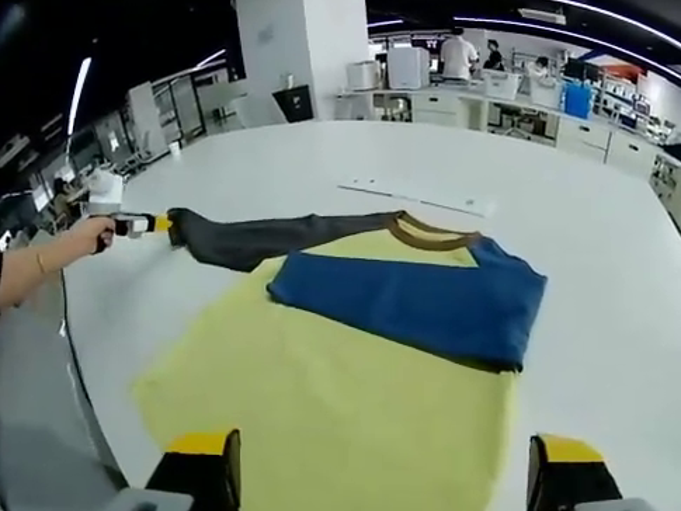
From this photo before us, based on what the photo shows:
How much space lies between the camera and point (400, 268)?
34.3 centimetres

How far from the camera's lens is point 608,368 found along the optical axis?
7.25 inches

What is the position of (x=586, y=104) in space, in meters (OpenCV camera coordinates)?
(1.675, -1.197, 1.374)

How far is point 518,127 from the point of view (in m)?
3.478

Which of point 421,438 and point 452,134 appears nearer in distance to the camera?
point 421,438

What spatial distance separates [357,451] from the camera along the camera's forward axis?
0.188 m

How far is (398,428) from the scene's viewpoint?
0.196m

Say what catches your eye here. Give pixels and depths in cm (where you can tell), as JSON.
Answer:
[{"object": "white pillar", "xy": [299, 38]}, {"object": "yellow shirt", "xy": [337, 416], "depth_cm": 21.6}, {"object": "thin white strip", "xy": [419, 201], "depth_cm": 48.9}, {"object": "white table", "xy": [590, 233], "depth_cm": 35.9}]

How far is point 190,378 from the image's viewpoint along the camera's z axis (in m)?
0.268

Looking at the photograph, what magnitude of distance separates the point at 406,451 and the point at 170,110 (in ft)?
21.992

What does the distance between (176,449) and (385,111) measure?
368.1cm

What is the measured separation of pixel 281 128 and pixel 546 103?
186.0cm

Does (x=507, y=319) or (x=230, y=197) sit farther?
(x=230, y=197)

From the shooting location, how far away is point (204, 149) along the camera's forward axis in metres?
1.351

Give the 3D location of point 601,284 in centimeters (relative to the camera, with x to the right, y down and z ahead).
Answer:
(33.5, 2.4, 27.2)

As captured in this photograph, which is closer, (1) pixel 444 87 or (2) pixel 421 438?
(2) pixel 421 438

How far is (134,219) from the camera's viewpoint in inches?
16.61

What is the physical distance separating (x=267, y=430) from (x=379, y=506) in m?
0.112
